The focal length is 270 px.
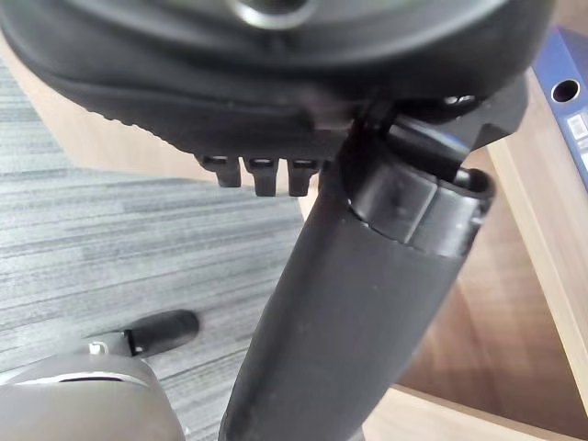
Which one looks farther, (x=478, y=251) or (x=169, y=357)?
(x=478, y=251)

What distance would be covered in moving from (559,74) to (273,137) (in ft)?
1.369

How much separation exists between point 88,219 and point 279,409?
603 mm

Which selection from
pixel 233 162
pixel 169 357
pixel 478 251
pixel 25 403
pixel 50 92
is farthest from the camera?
pixel 478 251

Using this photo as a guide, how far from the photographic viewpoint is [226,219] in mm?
610

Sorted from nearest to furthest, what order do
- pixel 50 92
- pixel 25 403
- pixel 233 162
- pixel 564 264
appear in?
pixel 233 162
pixel 25 403
pixel 564 264
pixel 50 92

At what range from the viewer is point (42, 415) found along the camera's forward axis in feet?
0.452

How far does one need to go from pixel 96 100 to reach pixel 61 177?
62.8 cm

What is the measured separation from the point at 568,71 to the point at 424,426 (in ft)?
1.615

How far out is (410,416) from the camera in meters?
0.430

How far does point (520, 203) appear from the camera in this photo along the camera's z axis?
261 millimetres

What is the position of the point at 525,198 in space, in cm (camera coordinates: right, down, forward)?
(20.7, -3.4, 25.7)

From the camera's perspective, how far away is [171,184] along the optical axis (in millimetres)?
585

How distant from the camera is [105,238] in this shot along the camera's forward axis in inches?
20.24

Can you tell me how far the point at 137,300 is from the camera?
50.9 cm

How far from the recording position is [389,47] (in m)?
0.038

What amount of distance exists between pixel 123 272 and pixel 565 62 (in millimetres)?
715

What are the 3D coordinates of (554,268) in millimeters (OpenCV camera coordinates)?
(225, 30, 245)

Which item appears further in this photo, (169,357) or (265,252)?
(265,252)

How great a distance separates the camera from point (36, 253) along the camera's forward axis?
47.0 cm

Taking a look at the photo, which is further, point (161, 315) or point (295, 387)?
point (161, 315)

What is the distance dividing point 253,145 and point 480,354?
29.69 inches

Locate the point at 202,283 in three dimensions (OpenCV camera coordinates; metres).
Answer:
(-0.206, 0.098, 0.559)
